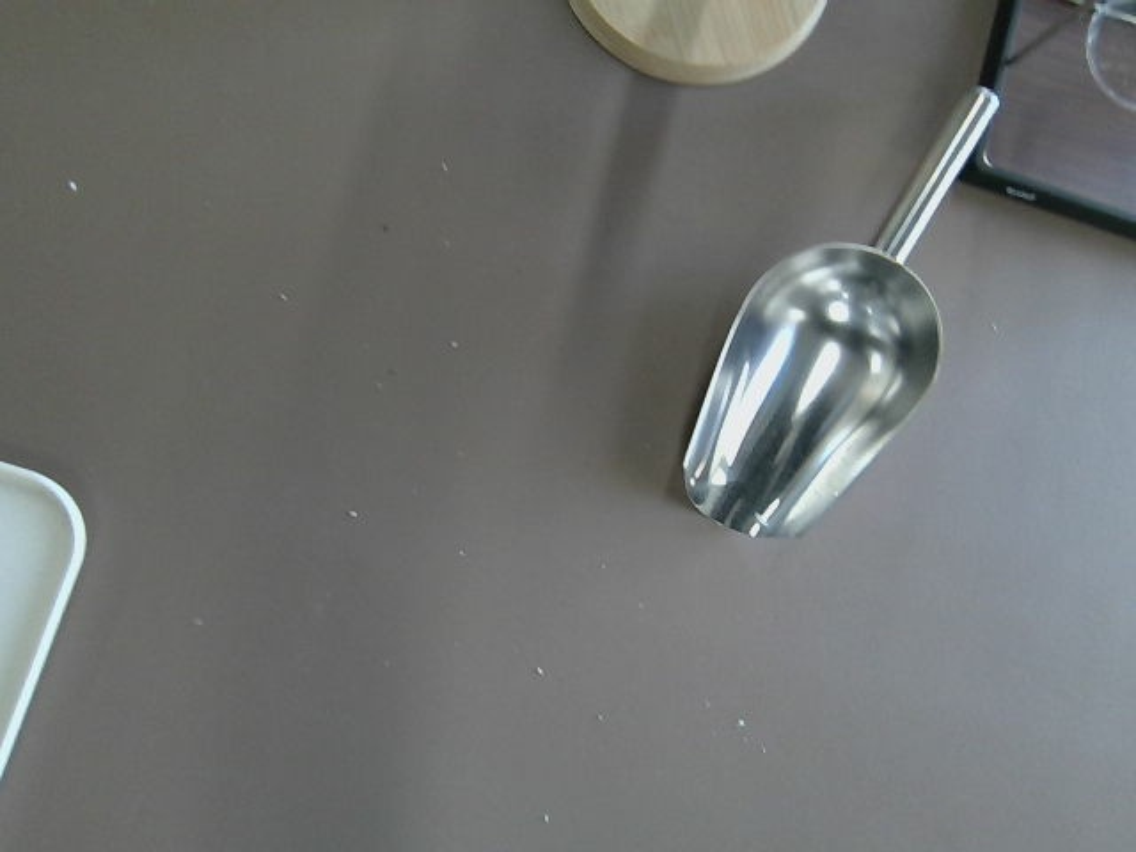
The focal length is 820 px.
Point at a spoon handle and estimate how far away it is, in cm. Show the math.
Location: (964, 128)
Endpoints: (888, 253), (988, 89)
Apparent span = √((988 - 888)² + (253 - 89)²) = 192 px
Actual span ≈ 8.5 cm
Depth = focal length × actual span / apparent span = 820 × 8.5 / 192 = 36.3 cm
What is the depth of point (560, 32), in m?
0.427
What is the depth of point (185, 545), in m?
0.385
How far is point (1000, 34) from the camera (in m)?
0.447
